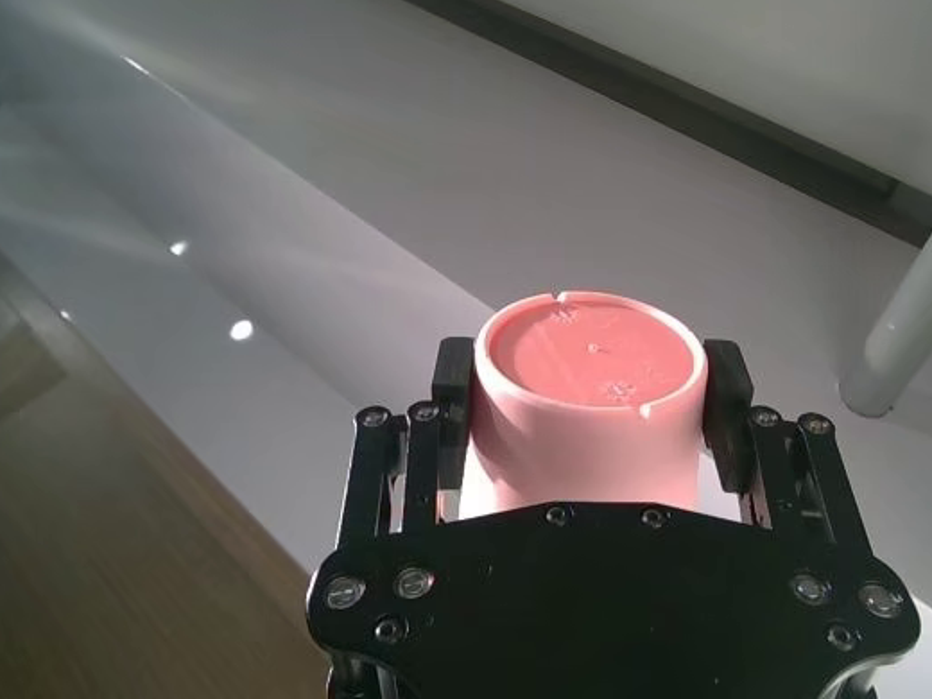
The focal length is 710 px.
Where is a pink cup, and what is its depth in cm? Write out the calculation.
Location: (590, 377)
Opposite edges: (474, 401), (701, 401)
Size in the image = 701 - 474 = 227 px
Actual size ~ 5.1 cm
Depth = focal length * actual size / size in the image = 710 * 5.1 / 227 = 16.0 cm
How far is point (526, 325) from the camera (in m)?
0.176
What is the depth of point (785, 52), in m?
0.715
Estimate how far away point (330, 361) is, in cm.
114.8
